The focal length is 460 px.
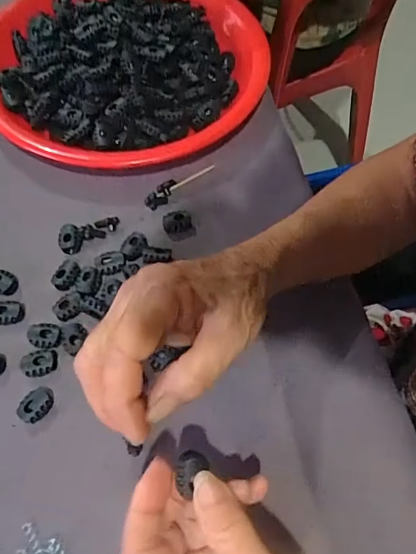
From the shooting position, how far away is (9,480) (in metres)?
0.267

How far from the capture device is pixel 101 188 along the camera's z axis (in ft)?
1.238

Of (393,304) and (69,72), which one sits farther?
(393,304)

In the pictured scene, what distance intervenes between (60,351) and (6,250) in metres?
0.097

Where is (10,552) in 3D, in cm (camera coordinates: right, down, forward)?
(-11.0, 15.4, 24.6)

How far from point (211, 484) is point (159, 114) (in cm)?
30.1

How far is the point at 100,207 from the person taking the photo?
0.367 metres

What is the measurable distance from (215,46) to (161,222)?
0.635 feet

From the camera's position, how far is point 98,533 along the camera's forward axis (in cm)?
25.3

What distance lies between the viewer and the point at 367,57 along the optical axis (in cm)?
83.6

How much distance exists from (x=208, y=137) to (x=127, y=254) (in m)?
0.116

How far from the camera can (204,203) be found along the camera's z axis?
37.0cm

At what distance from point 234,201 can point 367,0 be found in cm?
46.7

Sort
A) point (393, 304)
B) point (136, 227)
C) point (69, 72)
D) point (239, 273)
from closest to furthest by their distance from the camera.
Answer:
point (239, 273) < point (136, 227) < point (69, 72) < point (393, 304)

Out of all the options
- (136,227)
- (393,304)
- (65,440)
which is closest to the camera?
(65,440)

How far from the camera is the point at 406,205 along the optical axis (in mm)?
317

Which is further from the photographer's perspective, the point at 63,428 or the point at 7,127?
the point at 7,127

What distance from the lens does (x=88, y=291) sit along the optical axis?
324mm

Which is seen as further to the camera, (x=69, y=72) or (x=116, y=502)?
(x=69, y=72)

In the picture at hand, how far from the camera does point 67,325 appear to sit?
315mm

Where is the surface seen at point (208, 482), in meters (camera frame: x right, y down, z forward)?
(0.000, 0.099, 0.214)

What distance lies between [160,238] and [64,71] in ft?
0.569

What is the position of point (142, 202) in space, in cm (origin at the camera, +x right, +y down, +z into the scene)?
(-5.2, -5.9, 36.7)
